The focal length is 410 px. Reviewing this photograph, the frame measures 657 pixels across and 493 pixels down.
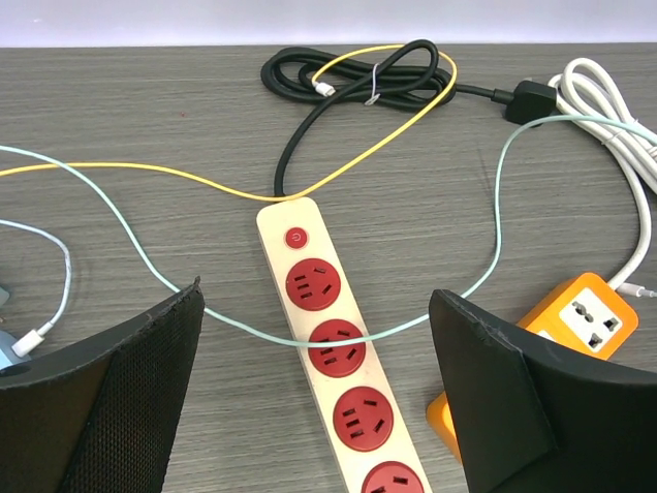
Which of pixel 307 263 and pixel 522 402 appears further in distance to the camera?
pixel 307 263

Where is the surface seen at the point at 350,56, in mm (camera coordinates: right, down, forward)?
(20, -172, 366)

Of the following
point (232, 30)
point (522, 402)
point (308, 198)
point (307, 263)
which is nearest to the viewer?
point (522, 402)

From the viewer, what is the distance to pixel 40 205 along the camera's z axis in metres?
0.313

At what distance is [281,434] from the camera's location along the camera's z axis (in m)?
0.262

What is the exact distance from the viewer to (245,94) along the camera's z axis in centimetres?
36.8

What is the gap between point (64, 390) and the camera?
68 mm

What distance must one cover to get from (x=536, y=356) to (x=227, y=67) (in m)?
0.376

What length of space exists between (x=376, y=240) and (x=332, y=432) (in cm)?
14.6

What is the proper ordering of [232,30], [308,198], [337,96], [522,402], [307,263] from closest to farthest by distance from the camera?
1. [522,402]
2. [307,263]
3. [308,198]
4. [337,96]
5. [232,30]

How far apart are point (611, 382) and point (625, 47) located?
51.2 centimetres

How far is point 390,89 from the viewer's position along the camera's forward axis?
0.354 meters

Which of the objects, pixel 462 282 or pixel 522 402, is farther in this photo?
pixel 462 282

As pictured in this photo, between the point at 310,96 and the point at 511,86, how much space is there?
7.92 inches

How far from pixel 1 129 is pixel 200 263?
0.213 m

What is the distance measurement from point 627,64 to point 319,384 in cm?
45.2

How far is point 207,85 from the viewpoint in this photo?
369mm

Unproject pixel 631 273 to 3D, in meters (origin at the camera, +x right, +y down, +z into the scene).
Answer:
(0.246, 0.022, 0.325)

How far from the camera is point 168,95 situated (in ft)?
1.190

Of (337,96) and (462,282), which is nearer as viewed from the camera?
(462,282)

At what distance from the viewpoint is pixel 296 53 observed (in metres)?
0.368

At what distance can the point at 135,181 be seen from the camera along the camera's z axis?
0.326m

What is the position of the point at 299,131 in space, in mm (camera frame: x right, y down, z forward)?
(-25, -97, 344)
